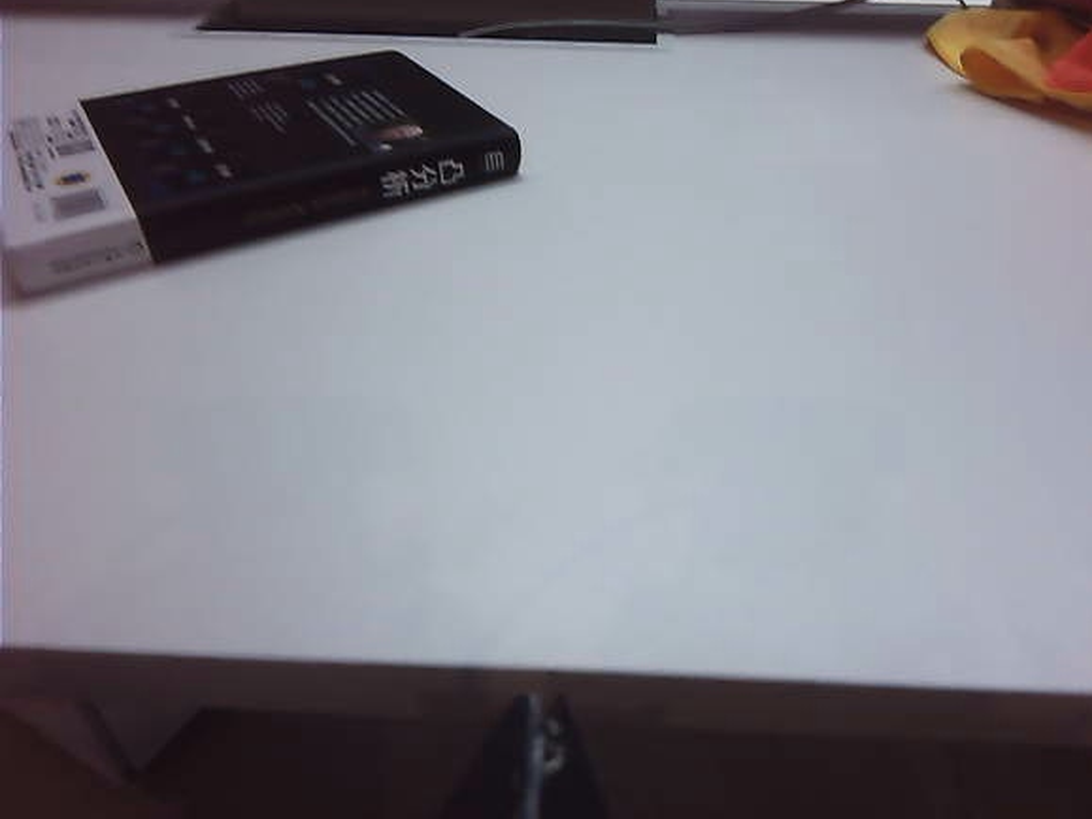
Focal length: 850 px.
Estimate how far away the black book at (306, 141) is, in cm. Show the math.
True size ≈ 22.9 cm
Endpoints: (27, 201), (476, 105)
Size in pixels = √((476 − 27)² + (201 − 105)²) = 459 px
Distance from the camera = focal length × true size / size in pixels = 850 × 22.9 / 459 = 42.4 cm
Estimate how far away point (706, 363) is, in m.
0.35
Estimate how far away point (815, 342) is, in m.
0.36
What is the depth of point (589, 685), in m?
0.24
